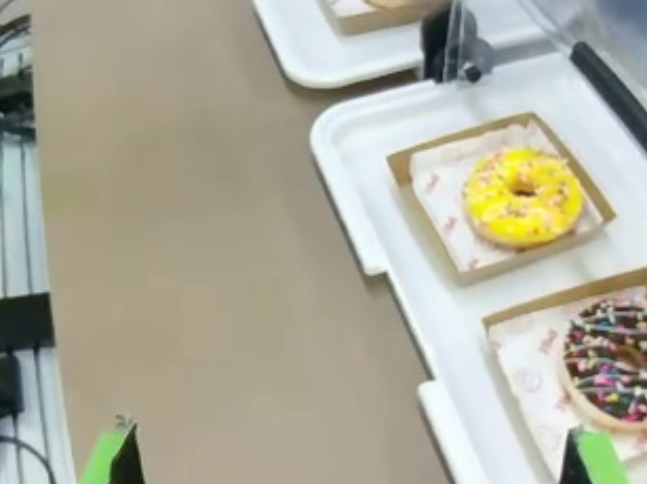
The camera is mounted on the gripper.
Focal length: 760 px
To grasp the yellow donut at (521, 194), what opening width is needed? Report lengths in cm.
9 cm
What depth does the camera see the yellow donut at (521, 194) at? Report lengths in cm.
60 cm
What's the depth of the sprinkled donut at (631, 367) in this frame? Report lengths in cm.
48 cm
